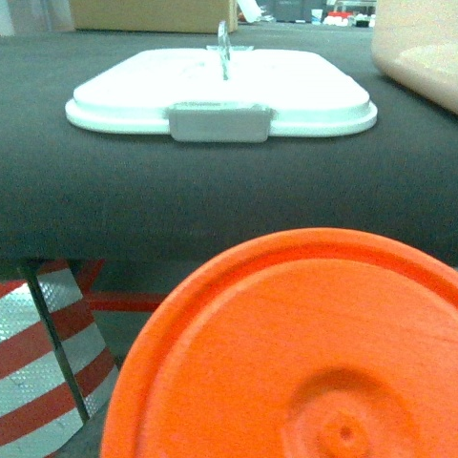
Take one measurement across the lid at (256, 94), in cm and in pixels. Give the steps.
Physical span ≈ 20.8 cm
Opposite edges: (73, 94), (368, 94)
Span in the image = 368 − 73 = 295 px
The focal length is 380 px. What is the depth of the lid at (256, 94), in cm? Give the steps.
Distance from the camera = focal length × physical span / span in the image = 380 × 20.8 / 295 = 26.8 cm
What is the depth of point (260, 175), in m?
0.224
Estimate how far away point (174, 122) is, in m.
0.245
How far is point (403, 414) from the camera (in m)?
0.062
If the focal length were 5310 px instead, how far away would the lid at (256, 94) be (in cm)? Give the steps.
Distance from the camera = focal length × physical span / span in the image = 5310 × 20.8 / 295 = 374.4 cm
